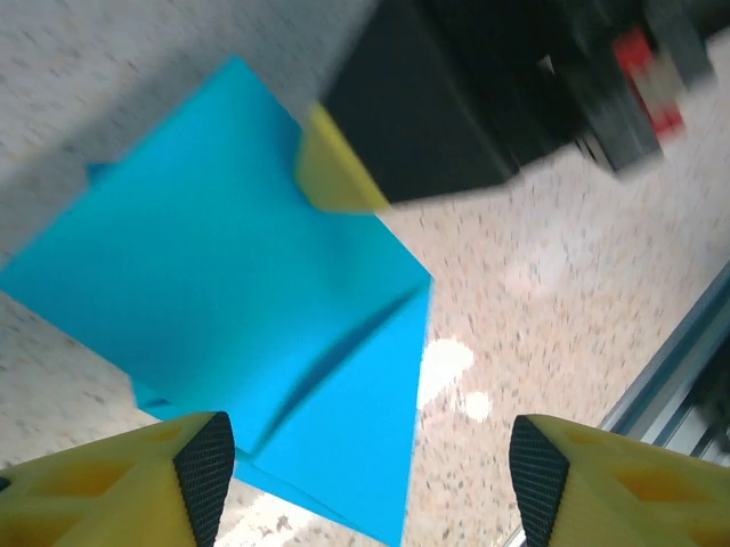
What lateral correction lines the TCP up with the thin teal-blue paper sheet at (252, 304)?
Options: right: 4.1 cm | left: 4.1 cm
left: 4.1 cm
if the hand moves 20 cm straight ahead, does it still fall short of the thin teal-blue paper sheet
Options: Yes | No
No
